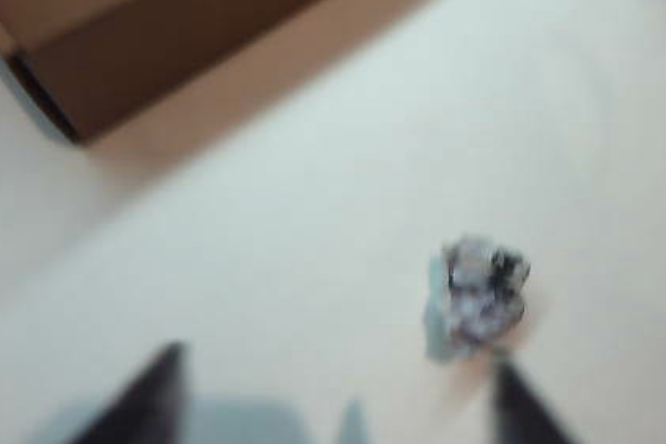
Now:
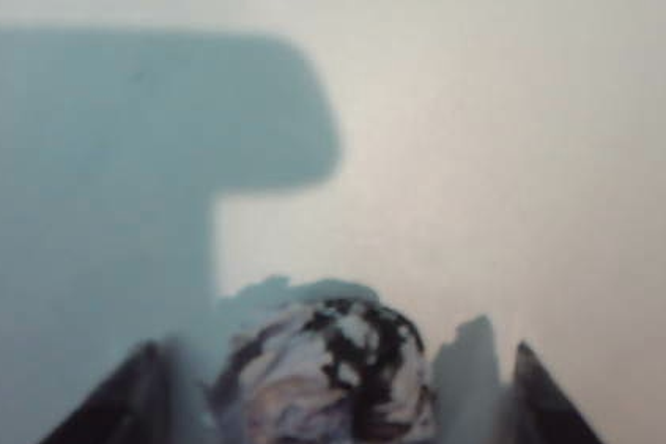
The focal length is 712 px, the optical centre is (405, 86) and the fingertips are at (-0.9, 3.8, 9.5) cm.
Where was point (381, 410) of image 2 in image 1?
[506, 279]
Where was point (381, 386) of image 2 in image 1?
[509, 270]
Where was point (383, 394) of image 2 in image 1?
[509, 273]
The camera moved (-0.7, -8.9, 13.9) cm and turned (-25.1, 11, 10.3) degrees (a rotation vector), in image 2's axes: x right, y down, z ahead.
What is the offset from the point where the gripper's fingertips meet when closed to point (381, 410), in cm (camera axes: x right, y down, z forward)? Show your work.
Match in image 1: (506, 279)
Lens distortion: small
Corrected for the turn = (506, 279) rotated by (25.1, -11, -10.3) degrees = (371, -47)
Disparity in y = -47 - 410 = -457 px
Pixels from centre = -47 - 86 = -133 px
Depth = (focal length × move down - pixels from centre × move ahead) / disparity = (712 × (-8.9) - (-133) × 13.9) / (-457) = (-6336.8 - (-1848.7)) / (-457) = -4488.1 / (-457) = 9.8 cm
Right of the camera = (x - centre x) × depth / focal length = (381 - 405) × 9.8 / 712 = -0.3 cm
Down from the camera = (y - centre y) × depth / focal length = (410 - 86) × 9.8 / 712 = 4.5 cm
Offset = (right, down, depth) - fingertips = (-0.3, 4.5, 9.8) - (-0.9, 3.8, 9.5) = (0.6, 0.7, 0.3) cm
If I closed now, would that point be between the fingertips? yes
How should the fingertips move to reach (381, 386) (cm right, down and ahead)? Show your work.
Match in image 1: (509, 270)
Lens distortion: small
Corrected for the turn = (509, 270) rotated by (25.1, -11, -10.3) degrees = (372, -56)
Disparity in y = -56 - 386 = -442 px
Pixels from centre = -56 - 86 = -142 px
Depth = (focal length × move down - pixels from centre × move ahead) / disparity = (712 × (-8.9) - (-142) × 13.9) / (-442) = (-6336.8 - (-1973.8)) / (-442) = -4363 / (-442) = 9.9 cm
Right of the camera = (x - centre x) × depth / focal length = (381 - 405) × 9.9 / 712 = -0.3 cm
Down from the camera = (y - centre y) × depth / focal length = (386 - 86) × 9.9 / 712 = 4.2 cm
Offset = (right, down, depth) - fingertips = (-0.3, 4.2, 9.9) - (-0.9, 3.8, 9.5) = (0.6, 0.4, 0.4) cm
If I closed now, would that point be between the fingertips? yes
